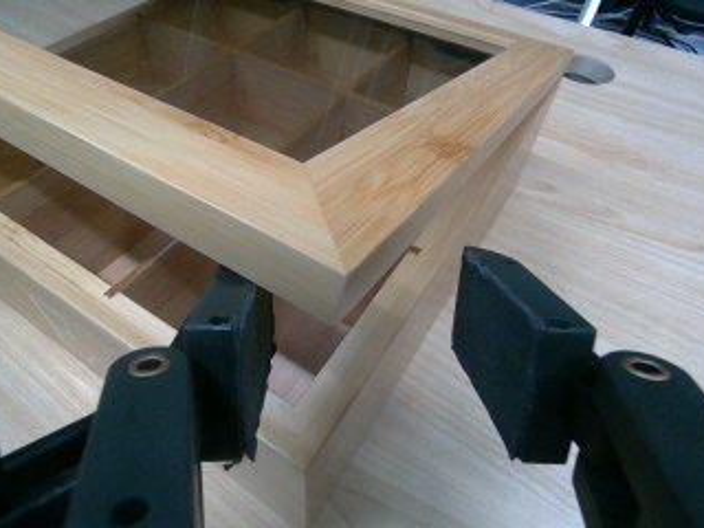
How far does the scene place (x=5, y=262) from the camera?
0.499 ft

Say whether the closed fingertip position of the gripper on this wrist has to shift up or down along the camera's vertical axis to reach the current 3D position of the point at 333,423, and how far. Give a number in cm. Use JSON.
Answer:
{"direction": "down", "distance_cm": 3.4}

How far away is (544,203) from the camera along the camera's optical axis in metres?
0.294

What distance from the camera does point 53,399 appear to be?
19.3 cm

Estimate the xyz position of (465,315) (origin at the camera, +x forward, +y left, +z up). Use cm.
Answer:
(9.9, -2.3, -1.1)

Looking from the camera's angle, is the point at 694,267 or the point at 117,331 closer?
the point at 117,331

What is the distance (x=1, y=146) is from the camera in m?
0.224

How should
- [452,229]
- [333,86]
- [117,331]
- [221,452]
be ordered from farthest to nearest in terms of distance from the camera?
[333,86] > [452,229] > [117,331] > [221,452]

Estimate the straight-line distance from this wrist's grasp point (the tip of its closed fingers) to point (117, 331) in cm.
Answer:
7.4

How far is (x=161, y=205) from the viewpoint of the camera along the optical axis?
9.2 centimetres

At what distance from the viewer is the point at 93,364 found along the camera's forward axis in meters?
0.186

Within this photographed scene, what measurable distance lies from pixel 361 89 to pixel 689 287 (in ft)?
0.650

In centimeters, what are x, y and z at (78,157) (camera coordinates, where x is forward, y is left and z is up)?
(10.1, 6.0, 2.4)

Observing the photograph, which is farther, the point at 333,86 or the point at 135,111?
the point at 333,86

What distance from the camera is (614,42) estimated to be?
438 millimetres

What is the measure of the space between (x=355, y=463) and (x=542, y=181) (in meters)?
0.213

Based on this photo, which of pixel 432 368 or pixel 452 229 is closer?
pixel 452 229

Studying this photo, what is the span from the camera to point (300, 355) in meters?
0.213

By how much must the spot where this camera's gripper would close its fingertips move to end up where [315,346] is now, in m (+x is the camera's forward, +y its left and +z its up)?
(0.103, 0.017, -0.031)

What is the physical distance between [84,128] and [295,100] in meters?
0.155

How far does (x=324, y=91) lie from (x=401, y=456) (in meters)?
0.165

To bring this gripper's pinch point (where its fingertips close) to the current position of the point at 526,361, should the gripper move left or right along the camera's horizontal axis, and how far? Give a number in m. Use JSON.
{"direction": "right", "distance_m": 0.026}

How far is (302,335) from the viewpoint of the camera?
21.9 centimetres

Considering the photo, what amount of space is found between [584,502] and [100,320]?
0.419ft

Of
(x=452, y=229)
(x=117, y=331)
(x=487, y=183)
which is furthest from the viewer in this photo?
(x=487, y=183)

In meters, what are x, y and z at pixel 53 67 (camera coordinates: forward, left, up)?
(0.130, 0.085, 0.056)

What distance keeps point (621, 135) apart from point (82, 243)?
34.9cm
